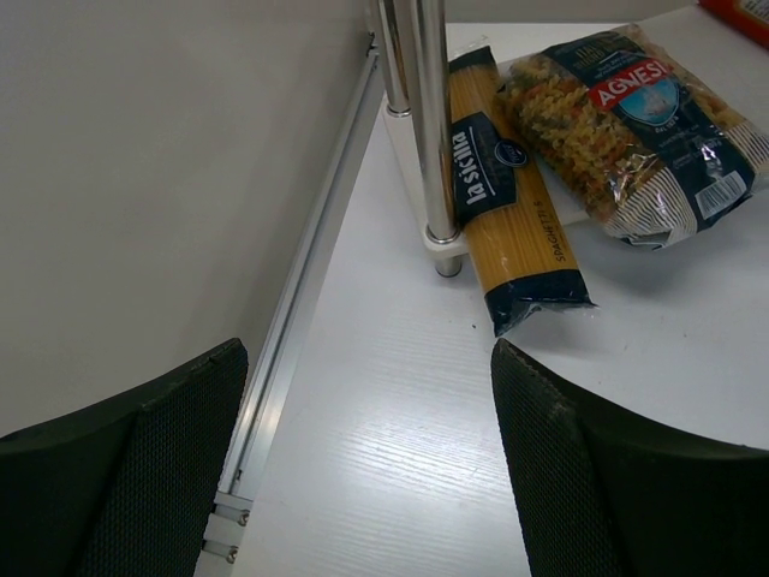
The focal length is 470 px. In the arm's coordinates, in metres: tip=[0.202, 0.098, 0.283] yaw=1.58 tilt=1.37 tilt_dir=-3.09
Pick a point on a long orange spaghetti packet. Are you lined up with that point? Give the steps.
Long orange spaghetti packet: pixel (524, 263)
Where the gripper would land if lowered vertically: (433, 466)
Gap right in the image ≈ 0.080 m
Gap up in the image ≈ 0.130 m
Image right, in the arm's axes = (cos(yaw), sin(yaw)) = (cos(1.58), sin(1.58)) = (-0.009, 1.000)
Image up, in the arm's axes = (-sin(yaw), cos(yaw)) = (-1.000, -0.009)
Move = gap right × image right + gap up × image up = 0.080 × (-0.009, 1.000) + 0.130 × (-1.000, -0.009) = (-0.131, 0.079) m
Goal = tip + move = (0.202, 0.098) + (-0.131, 0.079) = (0.071, 0.177) m
Length of the move = √((-0.131)² + 0.079²) = 0.153 m
Lined up (within 0.02 m)? 0.153 ≥ 0.02, so no
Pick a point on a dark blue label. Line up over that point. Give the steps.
Dark blue label: pixel (484, 156)
Where the gripper would land if lowered vertically: (433, 466)
Gap right in the image ≈ 0.060 m
Gap up in the image ≈ 0.232 m
Image right, in the arm's axes = (cos(yaw), sin(yaw)) = (cos(1.58), sin(1.58)) = (-0.009, 1.000)
Image up, in the arm's axes = (-sin(yaw), cos(yaw)) = (-1.000, -0.009)
Move = gap right × image right + gap up × image up = 0.060 × (-0.009, 1.000) + 0.232 × (-1.000, -0.009) = (-0.233, 0.058) m
Goal = tip + move = (0.202, 0.098) + (-0.233, 0.058) = (-0.031, 0.156) m
Length of the move = √((-0.233)² + 0.058²) = 0.240 m
Lined up to begin with (within 0.02 m)? 0.240 ≥ 0.02, so no
